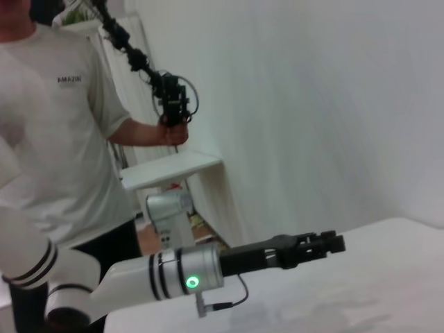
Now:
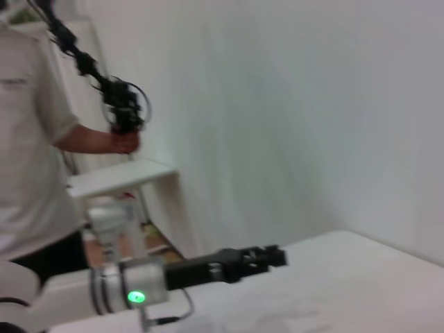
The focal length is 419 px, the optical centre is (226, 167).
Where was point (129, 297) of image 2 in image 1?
[186, 283]
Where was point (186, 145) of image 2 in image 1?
[231, 135]
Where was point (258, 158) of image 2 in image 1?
[306, 146]
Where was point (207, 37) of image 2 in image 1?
[250, 25]
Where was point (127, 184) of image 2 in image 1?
[176, 175]
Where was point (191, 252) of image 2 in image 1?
[236, 242]
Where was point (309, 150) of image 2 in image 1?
[361, 136]
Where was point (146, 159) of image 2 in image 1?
[191, 150]
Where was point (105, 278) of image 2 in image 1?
[163, 264]
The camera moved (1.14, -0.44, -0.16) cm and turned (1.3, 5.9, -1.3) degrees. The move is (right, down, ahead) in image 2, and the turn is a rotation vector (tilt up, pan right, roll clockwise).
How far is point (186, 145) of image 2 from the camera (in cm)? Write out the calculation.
Match in image 1: (231, 135)
Lens distortion: small
With the camera's turn undone = (231, 135) rotated by (-1.3, -5.9, 1.3) degrees = (188, 144)
Parallax in x = 188 - 186 = 2 px, too small to triangulate
Depth by eye ≈ 180.8 cm
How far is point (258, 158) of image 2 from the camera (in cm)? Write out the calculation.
Match in image 1: (306, 146)
Lens distortion: small
With the camera's turn undone = (306, 146) rotated by (-1.3, -5.9, 1.3) degrees = (262, 157)
Parallax in x = 262 - 258 = 4 px, too small to triangulate
Depth by eye ≈ 119.2 cm
